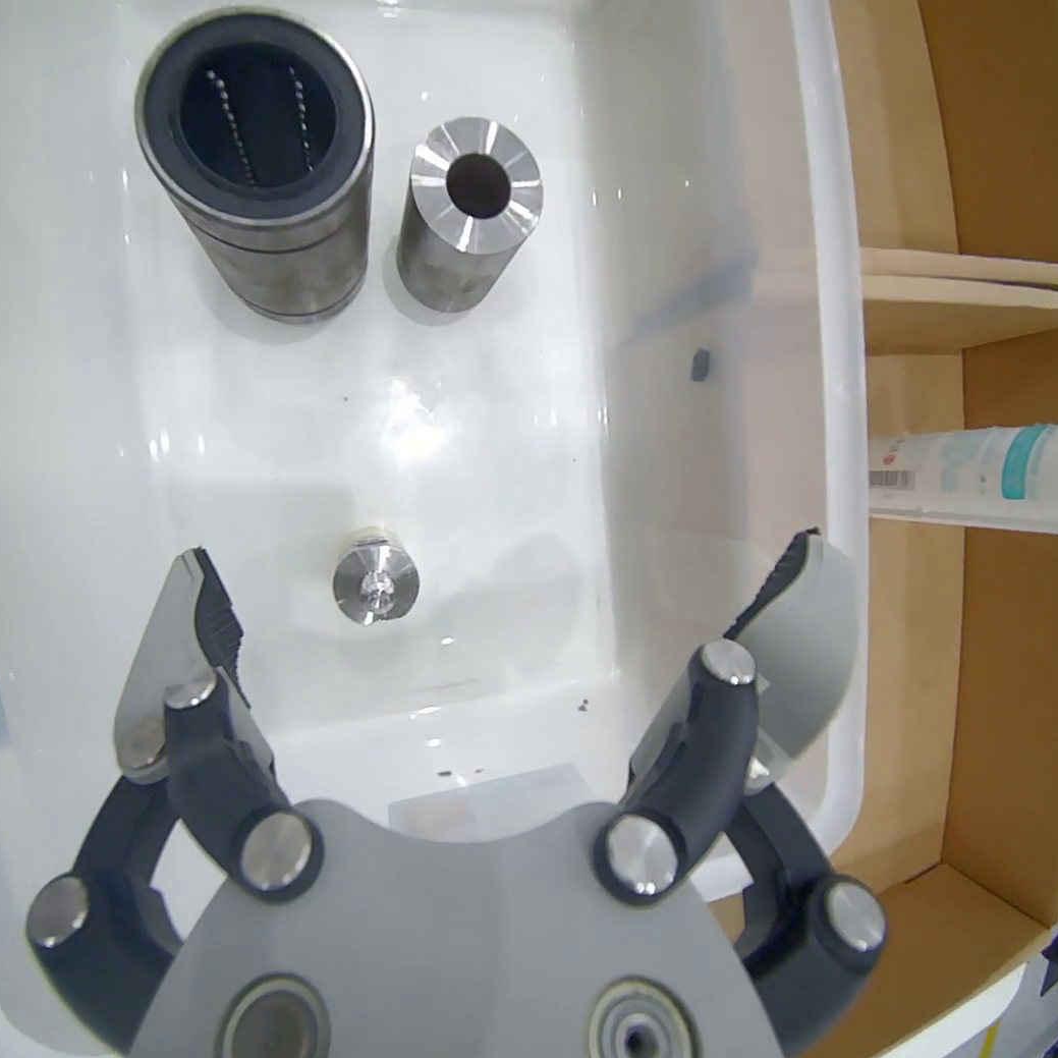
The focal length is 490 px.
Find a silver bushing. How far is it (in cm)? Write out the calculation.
Position in the image: (469, 208)
Edge pixels: (405, 205), (534, 227)
Span in the image = √((534 − 405)² + (227 − 205)²) = 131 px
Physical span ≈ 3.7 cm
Distance from the camera = focal length × physical span / span in the image = 490 × 3.7 / 131 = 13.8 cm
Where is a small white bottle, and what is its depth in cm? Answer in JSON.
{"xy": [997, 479], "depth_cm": 16.7}
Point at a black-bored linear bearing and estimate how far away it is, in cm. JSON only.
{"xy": [259, 153], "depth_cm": 13.6}
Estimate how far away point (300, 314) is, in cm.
16.3
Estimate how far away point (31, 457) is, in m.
0.147
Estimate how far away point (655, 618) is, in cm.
19.3
